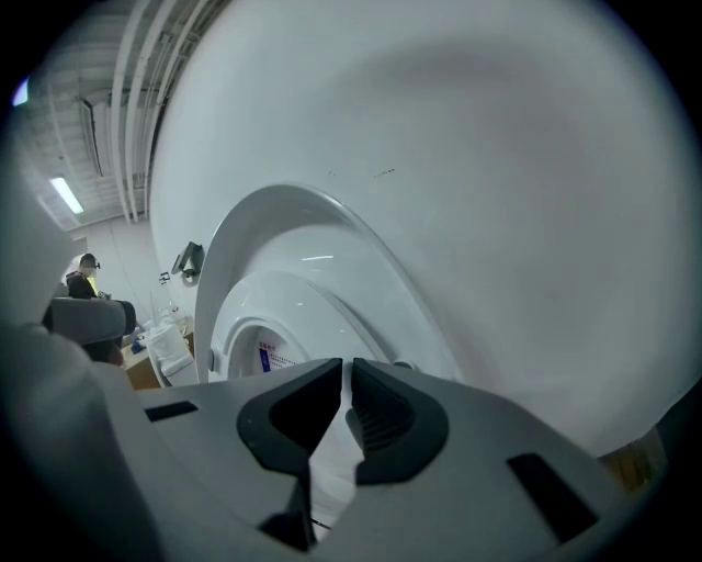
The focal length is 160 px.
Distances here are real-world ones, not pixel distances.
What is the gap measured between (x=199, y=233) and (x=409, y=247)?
65.7cm

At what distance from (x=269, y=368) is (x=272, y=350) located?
3.8 cm

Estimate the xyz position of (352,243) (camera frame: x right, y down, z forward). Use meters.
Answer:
(0.001, -0.031, 0.143)

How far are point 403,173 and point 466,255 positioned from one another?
95 mm

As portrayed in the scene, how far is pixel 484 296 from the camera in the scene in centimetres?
12.1

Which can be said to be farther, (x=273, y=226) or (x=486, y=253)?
(x=273, y=226)

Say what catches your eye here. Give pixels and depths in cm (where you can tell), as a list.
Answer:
- seat [270,319]
- lid [301,214]: 15.7 cm

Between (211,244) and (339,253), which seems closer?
(339,253)

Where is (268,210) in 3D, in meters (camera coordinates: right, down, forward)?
(-0.088, -0.072, 0.158)

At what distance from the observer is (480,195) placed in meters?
0.112

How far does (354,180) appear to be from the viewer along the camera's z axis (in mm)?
164

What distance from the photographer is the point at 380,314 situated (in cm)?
13.5

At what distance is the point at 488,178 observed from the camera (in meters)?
0.105

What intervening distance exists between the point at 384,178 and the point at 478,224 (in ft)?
0.320

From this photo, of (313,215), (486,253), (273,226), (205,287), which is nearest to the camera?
(486,253)

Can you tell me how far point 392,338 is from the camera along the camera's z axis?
137 mm

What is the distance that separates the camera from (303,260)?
160 millimetres

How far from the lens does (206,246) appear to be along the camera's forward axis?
0.420m
